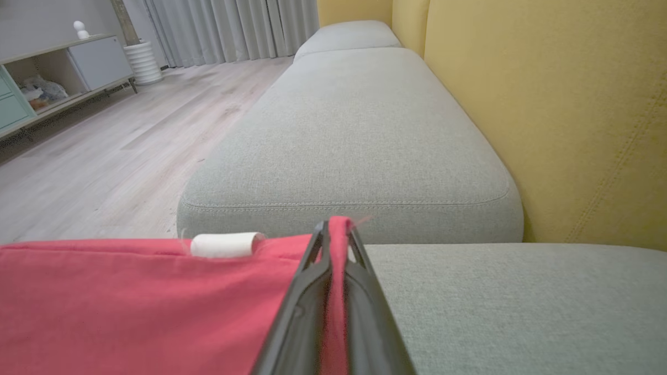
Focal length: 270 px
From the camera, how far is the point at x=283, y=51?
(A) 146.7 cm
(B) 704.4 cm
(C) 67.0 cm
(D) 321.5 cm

(D)

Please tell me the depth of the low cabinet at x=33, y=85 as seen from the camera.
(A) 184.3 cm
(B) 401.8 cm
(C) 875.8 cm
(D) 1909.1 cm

(A)

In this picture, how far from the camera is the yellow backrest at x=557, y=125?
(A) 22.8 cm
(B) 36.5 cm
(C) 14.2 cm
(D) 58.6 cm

(B)

